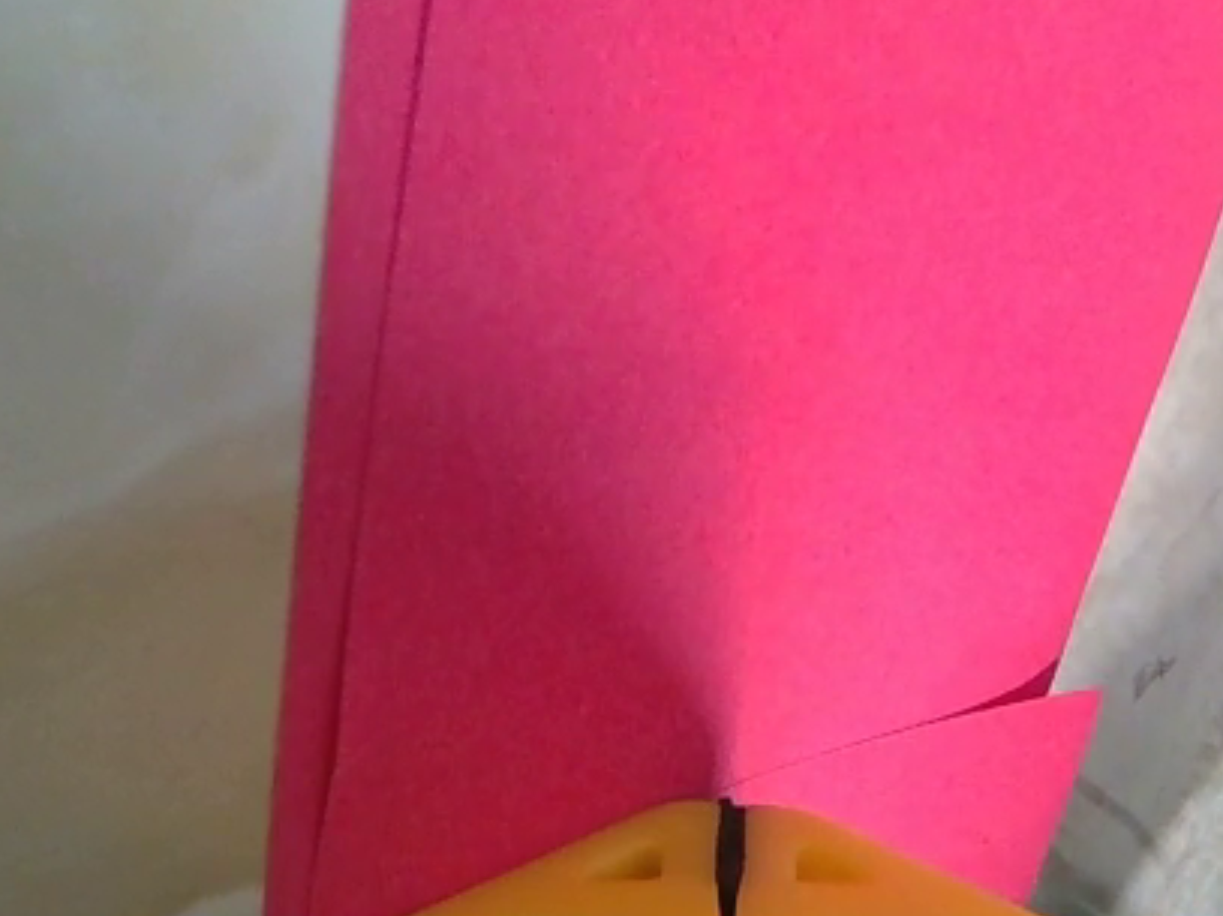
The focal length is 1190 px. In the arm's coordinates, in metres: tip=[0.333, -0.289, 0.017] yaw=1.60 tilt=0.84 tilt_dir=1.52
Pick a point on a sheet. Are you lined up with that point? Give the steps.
Sheet: at (764, 250)
Spot straight below the gripper: (699, 848)
Gap right in the image ≈ 0.004 m
Gap up in the image ≈ 0.050 m
Image right, in the arm's axes = (cos(yaw), sin(yaw)) = (cos(1.60), sin(1.60)) = (-0.029, 1.000)
Image up, in the arm's axes = (-sin(yaw), cos(yaw)) = (-1.000, -0.029)
Move = gap right · image right + gap up · image up = 0.004 · (-0.029, 1.000) + 0.050 · (-1.000, -0.029) = (-0.050, 0.003) m
New position = tip + move = (0.333, -0.289) + (-0.050, 0.003) = (0.283, -0.286) m
Distance to move = √((-0.050)² + 0.003²) = 0.050 m
Lined up (within 0.02 m)? 0.050 ≥ 0.02, so no
